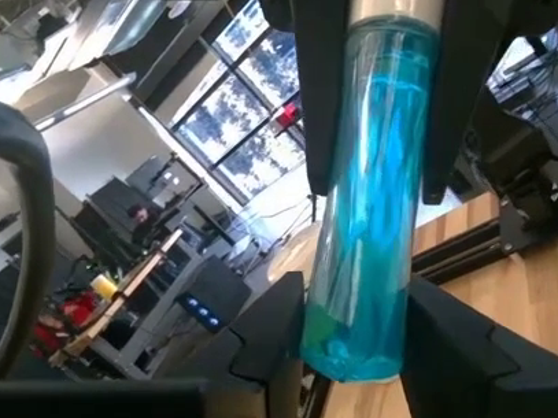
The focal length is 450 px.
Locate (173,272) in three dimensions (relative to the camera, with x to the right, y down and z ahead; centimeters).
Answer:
(-89.0, 53.6, 385.3)

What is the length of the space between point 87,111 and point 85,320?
2.386 metres

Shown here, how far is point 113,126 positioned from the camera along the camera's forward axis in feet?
15.974

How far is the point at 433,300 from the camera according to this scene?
0.084 m

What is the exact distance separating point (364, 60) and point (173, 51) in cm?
524.3

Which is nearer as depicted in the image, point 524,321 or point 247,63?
point 524,321

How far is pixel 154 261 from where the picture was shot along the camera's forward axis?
365.8 centimetres

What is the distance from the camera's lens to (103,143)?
471.7cm

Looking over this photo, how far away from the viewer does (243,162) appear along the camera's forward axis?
5.160m

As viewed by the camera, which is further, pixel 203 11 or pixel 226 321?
pixel 203 11

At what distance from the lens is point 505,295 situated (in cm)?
53.9

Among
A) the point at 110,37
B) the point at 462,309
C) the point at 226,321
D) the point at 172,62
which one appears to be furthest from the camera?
the point at 172,62

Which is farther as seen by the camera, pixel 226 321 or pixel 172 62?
pixel 172 62

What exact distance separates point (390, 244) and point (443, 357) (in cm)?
2.1

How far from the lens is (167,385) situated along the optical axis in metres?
0.036

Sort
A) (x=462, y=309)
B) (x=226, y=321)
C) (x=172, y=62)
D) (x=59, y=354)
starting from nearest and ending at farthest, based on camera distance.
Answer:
(x=462, y=309)
(x=59, y=354)
(x=226, y=321)
(x=172, y=62)

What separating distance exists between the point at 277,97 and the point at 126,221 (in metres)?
2.038

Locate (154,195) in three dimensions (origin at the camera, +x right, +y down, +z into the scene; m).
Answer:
(-1.246, -0.139, 4.561)

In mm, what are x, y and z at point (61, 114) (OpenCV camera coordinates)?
(-2133, -931, 4482)

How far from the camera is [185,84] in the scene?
499.5cm

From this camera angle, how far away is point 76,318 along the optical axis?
3.332 metres

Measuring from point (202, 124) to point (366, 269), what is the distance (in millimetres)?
5183

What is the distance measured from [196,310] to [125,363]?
65.1cm
